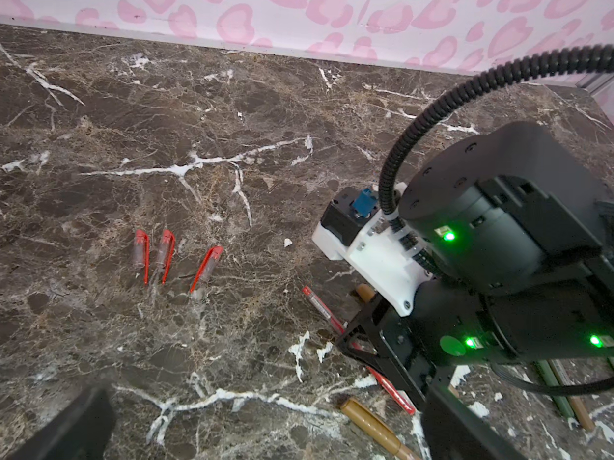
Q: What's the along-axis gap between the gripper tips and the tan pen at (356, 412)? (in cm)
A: 13.0 centimetres
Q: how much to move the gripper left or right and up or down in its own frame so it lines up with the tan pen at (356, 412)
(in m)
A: right 0.086 metres; down 0.193 metres
